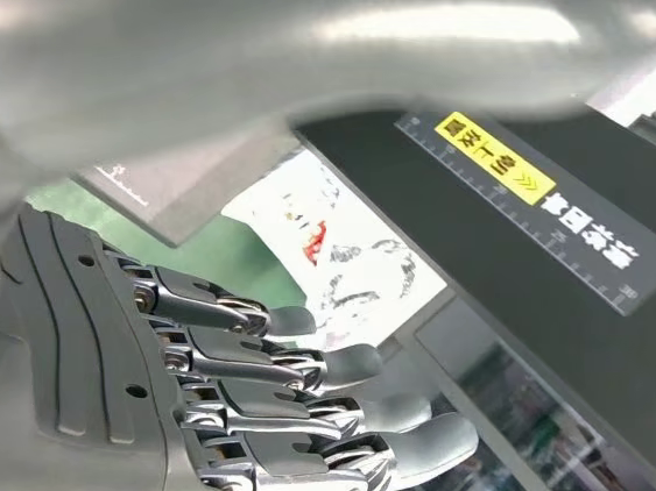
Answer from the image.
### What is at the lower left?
It is a grey robotic hand with jointed fingers.

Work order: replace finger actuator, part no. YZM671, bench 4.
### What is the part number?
It's YZM671.

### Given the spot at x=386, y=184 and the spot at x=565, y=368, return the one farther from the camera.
the spot at x=386, y=184

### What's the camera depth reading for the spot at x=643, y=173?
12.0 inches

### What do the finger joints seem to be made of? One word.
Metal

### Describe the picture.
A grey robotic hand reaches over a green surface near a white sheet with grey and red artwork, beside a dark panel with a ruler scale and a yellow label.

